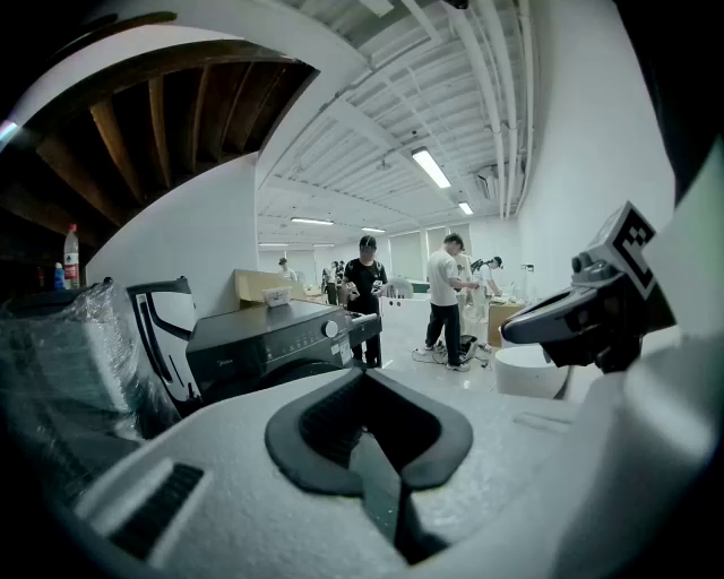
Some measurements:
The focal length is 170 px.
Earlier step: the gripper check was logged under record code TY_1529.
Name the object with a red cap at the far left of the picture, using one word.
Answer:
Bottle
Say the depth of the spot at pixel x=397, y=290.
Answer:
~3.72 m
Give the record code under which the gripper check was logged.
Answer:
The gripper check was logged under record code TY_1529.
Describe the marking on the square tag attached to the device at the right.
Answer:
Black-and-white fiducial marker pattern
Which sits closer to the camera, the washing machine at x=278, y=338 or the spot at pixel x=294, y=178, in this frame?
Answer:
the washing machine at x=278, y=338
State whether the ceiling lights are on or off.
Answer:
On
